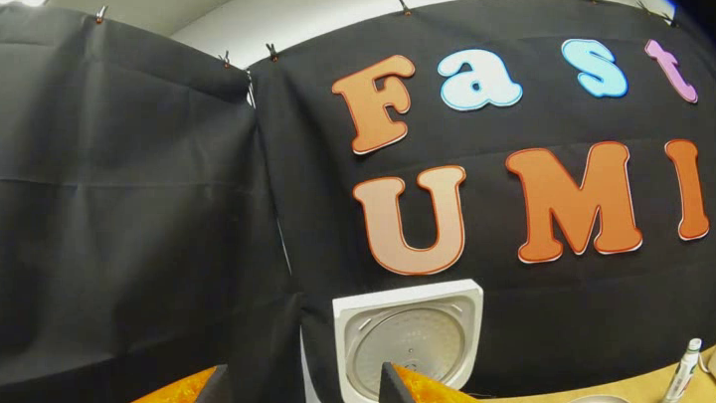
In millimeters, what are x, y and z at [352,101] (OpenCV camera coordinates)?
(-7, -366, 987)

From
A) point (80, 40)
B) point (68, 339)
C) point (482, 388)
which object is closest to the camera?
point (68, 339)

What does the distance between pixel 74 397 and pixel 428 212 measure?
94.5 cm

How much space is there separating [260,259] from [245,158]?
1.269ft

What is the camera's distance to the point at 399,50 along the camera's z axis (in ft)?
3.040

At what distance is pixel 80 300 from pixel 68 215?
0.184 metres

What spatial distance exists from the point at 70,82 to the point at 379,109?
84.6 cm

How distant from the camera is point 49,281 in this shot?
330 millimetres

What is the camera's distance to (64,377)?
27.9cm

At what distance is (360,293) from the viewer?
3.117 feet

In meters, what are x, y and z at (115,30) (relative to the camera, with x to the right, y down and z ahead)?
(-0.640, -0.604, 0.586)

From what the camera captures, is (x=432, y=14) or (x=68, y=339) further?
(x=432, y=14)

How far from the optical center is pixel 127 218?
536 mm

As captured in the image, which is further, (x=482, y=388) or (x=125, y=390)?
(x=482, y=388)

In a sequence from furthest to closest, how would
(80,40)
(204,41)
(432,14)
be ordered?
(204,41), (432,14), (80,40)

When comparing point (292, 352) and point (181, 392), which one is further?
point (292, 352)

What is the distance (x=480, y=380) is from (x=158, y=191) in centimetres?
101.8

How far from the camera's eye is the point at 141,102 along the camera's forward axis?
0.651 m

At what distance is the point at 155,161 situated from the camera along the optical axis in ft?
2.150

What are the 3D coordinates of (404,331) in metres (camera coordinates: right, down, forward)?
(0.076, 0.217, 0.436)

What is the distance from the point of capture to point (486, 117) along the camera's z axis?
783 mm

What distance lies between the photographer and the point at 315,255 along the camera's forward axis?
1020 mm

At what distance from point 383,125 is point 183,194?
23.77 inches
